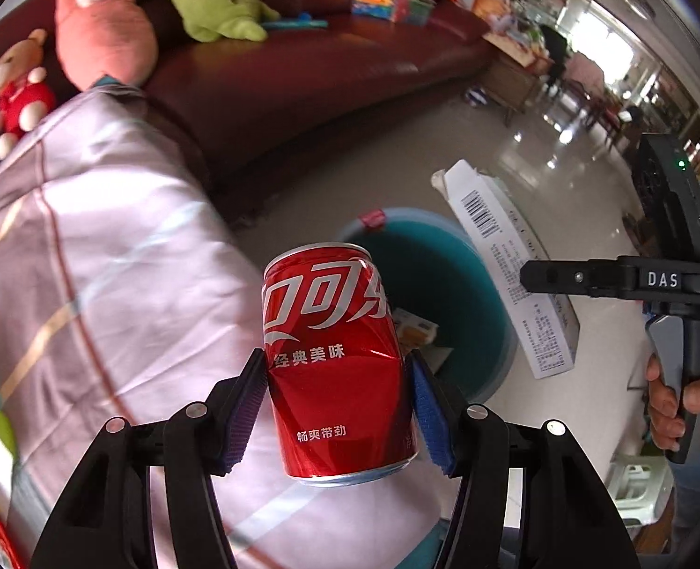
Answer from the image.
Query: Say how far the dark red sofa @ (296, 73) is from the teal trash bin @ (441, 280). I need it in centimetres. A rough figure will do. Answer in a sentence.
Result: Between the dark red sofa @ (296, 73) and the teal trash bin @ (441, 280), the distance is 51 cm.
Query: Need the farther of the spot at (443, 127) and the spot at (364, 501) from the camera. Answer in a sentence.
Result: Checking the spot at (443, 127) against the spot at (364, 501), the farther from the camera turns out to be the spot at (443, 127).
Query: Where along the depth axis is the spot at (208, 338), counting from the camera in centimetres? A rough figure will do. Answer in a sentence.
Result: The spot at (208, 338) appears at a camera distance of 16 cm.
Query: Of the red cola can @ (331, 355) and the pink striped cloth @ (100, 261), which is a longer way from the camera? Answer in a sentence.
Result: Of the red cola can @ (331, 355) and the pink striped cloth @ (100, 261), the one sitting further away is the pink striped cloth.
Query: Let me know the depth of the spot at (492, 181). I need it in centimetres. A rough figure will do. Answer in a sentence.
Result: From the viewpoint of this photo, the spot at (492, 181) is 16 cm away.
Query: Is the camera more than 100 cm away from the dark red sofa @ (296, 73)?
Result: no
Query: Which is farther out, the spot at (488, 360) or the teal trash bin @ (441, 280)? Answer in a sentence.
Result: Checking the spot at (488, 360) against the teal trash bin @ (441, 280), the farther from the camera turns out to be the teal trash bin @ (441, 280).
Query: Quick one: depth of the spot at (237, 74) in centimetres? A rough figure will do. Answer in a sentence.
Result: From the viewpoint of this photo, the spot at (237, 74) is 44 cm away.
